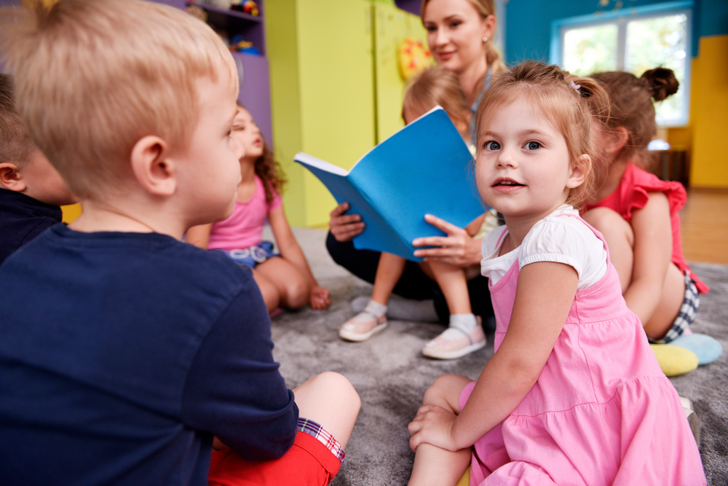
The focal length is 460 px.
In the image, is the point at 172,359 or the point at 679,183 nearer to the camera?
the point at 172,359

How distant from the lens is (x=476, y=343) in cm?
108

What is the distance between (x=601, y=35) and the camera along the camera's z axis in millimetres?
4859

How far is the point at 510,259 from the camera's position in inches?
24.1

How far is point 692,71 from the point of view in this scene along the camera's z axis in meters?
4.23

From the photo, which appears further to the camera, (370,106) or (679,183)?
(370,106)

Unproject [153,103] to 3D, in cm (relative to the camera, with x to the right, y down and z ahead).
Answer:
(-18, -12, 39)

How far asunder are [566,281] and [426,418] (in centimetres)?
31

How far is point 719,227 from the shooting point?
7.90 feet

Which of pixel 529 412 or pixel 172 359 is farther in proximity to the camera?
pixel 529 412

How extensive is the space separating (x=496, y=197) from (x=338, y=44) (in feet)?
8.21

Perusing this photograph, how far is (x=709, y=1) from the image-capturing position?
13.0 ft

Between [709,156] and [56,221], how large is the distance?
4929mm

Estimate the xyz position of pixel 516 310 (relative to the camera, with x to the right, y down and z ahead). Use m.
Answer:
(0.18, 0.08, 0.54)

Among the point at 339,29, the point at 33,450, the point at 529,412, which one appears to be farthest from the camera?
the point at 339,29

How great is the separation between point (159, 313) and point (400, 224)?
69 centimetres

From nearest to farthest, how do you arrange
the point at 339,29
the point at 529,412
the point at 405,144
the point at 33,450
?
the point at 33,450 < the point at 529,412 < the point at 405,144 < the point at 339,29

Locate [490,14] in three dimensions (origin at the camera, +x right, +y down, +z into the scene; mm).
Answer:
(366, -662, 1337)

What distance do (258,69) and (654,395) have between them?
2.56 meters

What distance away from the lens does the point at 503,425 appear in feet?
1.92

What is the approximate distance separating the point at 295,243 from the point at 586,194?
1.04 metres

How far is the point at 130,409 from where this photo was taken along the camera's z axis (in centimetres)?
36

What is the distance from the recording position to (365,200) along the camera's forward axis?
964 millimetres
